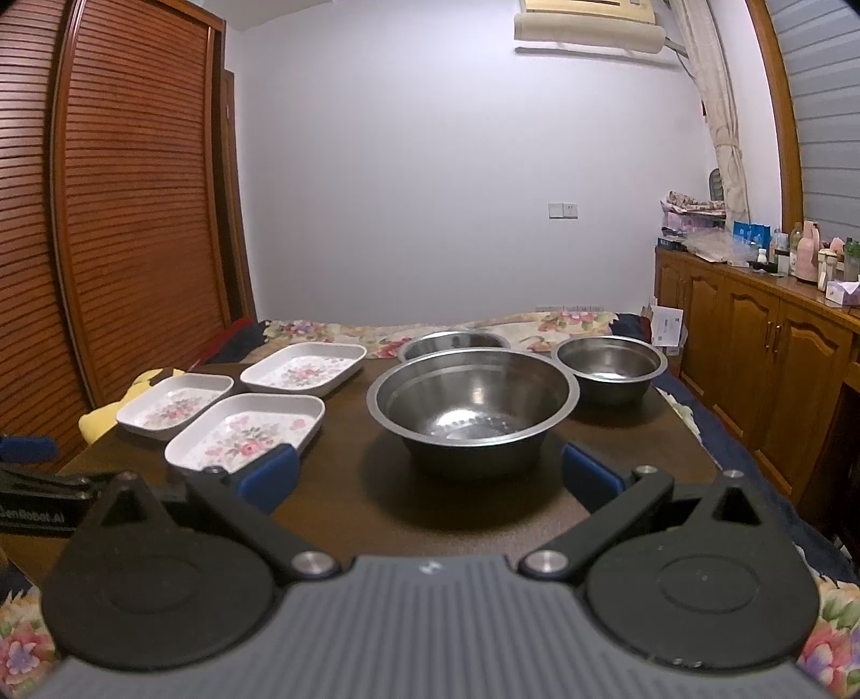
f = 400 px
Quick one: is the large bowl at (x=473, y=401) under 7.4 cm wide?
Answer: No
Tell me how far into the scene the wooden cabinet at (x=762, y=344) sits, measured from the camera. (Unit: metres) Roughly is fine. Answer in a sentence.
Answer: The wooden cabinet at (x=762, y=344) sits 1.11 m from the camera.
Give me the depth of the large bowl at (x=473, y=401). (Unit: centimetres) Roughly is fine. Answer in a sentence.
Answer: The large bowl at (x=473, y=401) lies at roughly 40 cm from the camera.
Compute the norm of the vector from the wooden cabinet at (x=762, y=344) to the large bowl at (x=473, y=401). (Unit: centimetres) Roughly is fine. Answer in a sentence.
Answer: The actual distance between the wooden cabinet at (x=762, y=344) and the large bowl at (x=473, y=401) is close to 138 cm.
